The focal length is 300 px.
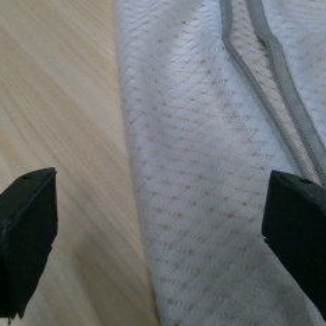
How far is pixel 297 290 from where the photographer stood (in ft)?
0.353

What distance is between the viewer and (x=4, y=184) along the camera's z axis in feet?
0.390

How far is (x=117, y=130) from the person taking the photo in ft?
0.440

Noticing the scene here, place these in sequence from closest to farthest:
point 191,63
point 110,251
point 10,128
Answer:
point 110,251
point 10,128
point 191,63

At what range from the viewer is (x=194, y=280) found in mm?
106

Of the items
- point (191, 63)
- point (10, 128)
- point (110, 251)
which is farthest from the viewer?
point (191, 63)

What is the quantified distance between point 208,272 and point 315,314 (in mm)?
36

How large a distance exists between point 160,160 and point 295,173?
0.180ft

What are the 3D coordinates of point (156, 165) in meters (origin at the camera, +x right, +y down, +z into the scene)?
(-0.003, 0.001, 0.126)

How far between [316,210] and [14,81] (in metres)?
0.140

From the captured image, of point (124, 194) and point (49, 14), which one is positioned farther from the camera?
point (49, 14)

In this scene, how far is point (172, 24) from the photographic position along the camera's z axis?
164 millimetres

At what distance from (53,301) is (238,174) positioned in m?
0.085

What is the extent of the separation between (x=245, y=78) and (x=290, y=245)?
0.292 ft

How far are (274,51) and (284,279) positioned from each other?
109mm

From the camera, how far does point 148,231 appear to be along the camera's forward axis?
11.3 cm

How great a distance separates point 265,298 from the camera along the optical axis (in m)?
0.106

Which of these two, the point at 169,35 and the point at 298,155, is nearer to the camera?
the point at 298,155

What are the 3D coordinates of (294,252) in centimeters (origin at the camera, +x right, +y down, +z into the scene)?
(3.4, 2.3, 8.3)

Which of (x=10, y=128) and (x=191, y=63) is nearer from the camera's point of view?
(x=10, y=128)

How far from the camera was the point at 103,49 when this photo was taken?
0.156m

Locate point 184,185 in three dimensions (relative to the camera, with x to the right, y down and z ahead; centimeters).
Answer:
(0.8, 0.9, 12.3)

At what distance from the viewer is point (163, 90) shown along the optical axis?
0.145m
